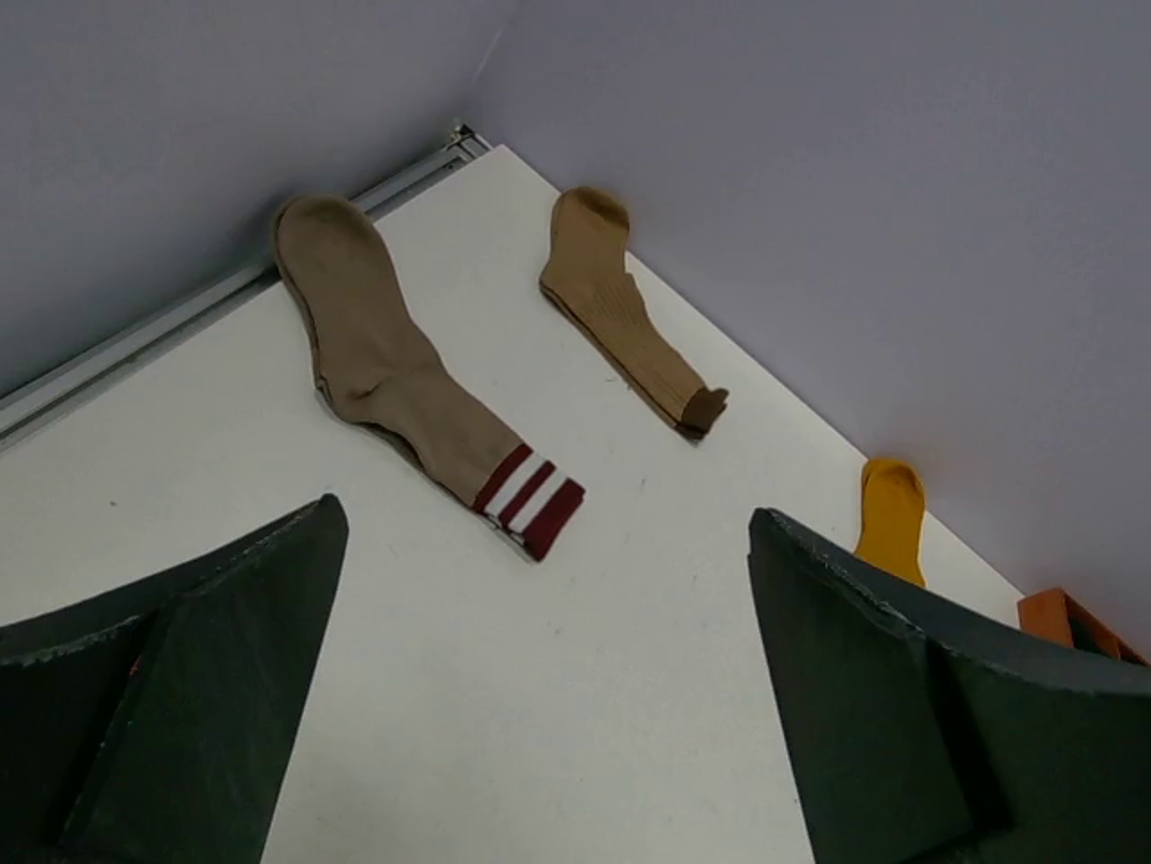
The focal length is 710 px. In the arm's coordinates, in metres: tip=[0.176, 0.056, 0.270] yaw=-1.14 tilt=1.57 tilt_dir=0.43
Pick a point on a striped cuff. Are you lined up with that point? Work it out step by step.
Striped cuff: pixel (529, 499)
Where the gripper would land, going straight down: (258, 776)
Offset right in the picture ≈ 0.126 m
Offset up in the picture ≈ 0.194 m
Picture right, in the arm's axes = (cos(yaw), sin(yaw)) = (cos(-1.14), sin(-1.14)) = (0.418, -0.909)
Picture up, in the arm's axes = (-sin(yaw), cos(yaw)) = (0.909, 0.418)
Move = offset right * picture right + offset up * picture up = 0.126 * (0.418, -0.909) + 0.194 * (0.909, 0.418) = (0.229, -0.033) m
New position = tip + move = (0.176, 0.056) + (0.229, -0.033) = (0.405, 0.023) m
Length of the move = sqrt(0.229^2 + (-0.033)^2) = 0.231 m
Lined up (within 0.02 m)? 0.231 >= 0.02, so no
